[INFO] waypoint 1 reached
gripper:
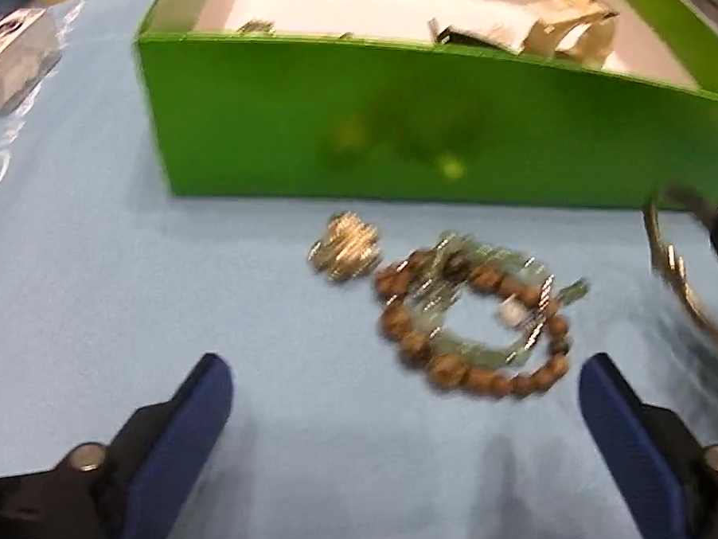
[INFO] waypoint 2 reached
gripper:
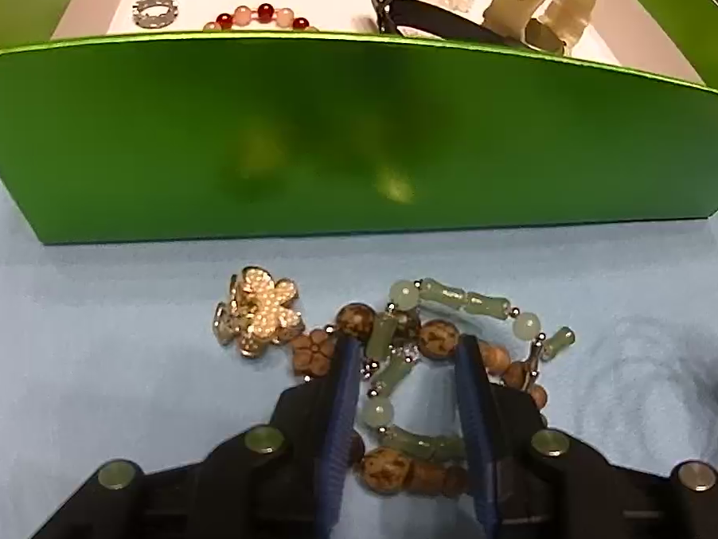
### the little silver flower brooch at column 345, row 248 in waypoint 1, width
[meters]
0.02 m

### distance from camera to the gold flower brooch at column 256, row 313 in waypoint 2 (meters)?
0.12 m

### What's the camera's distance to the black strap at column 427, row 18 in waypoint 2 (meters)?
0.20 m

